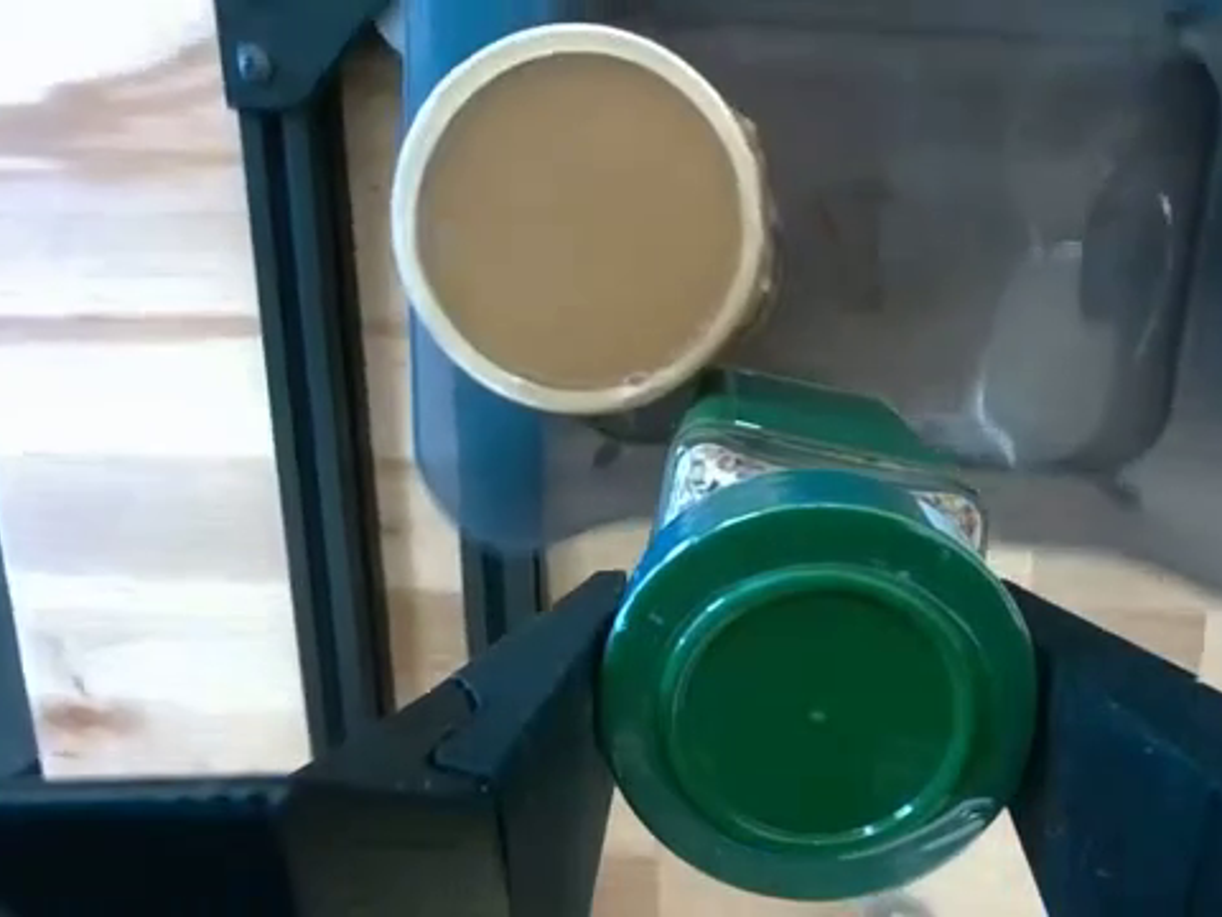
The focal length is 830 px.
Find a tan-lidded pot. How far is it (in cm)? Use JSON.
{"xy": [579, 217], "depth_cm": 13.1}
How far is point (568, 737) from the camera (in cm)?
7.6
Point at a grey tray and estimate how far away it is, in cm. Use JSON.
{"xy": [1073, 304], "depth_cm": 23.4}
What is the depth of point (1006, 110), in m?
0.23
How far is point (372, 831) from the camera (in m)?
0.04
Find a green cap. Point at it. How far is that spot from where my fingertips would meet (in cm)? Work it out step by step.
Where the fingertips would meet: at (799, 612), depth ≈ 11.0 cm
Green cap: at (821, 689), depth ≈ 8.0 cm
Ahead = object depth − fingertip depth = 8.0 − 11.0 = -3.0 cm
Right of the fingertips ≈ -0.1 cm
Down from the fingertips ≈ 0.2 cm
Total distance = √(ahead² + right² + down²) = √((-3.0)² + (-0.1)² + 0.2²) = 3.0 cm
